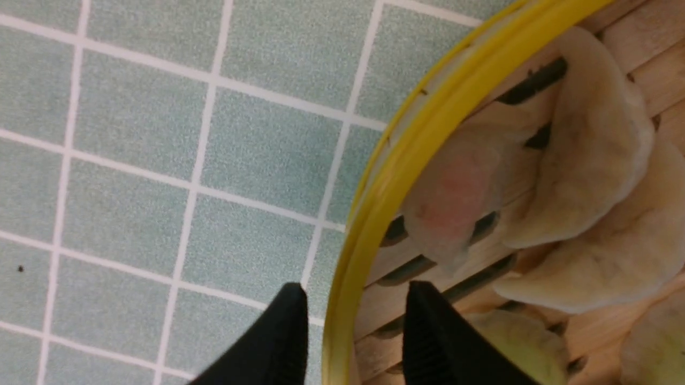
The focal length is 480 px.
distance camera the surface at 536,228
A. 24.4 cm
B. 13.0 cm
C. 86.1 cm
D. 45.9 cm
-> B
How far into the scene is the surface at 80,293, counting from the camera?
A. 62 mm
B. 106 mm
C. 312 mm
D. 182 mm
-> D
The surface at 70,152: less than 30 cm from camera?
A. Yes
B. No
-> A
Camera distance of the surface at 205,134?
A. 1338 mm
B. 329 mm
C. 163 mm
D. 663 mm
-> C
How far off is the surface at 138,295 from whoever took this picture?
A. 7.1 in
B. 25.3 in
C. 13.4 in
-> A
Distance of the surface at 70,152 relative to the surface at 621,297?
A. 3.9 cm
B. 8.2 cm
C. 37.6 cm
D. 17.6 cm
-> D
